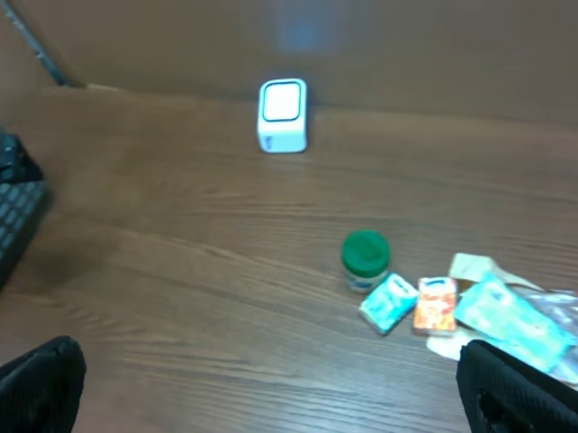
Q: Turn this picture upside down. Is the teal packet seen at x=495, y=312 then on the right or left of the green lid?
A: left
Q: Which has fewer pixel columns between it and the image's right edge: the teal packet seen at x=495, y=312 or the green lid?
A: the teal packet
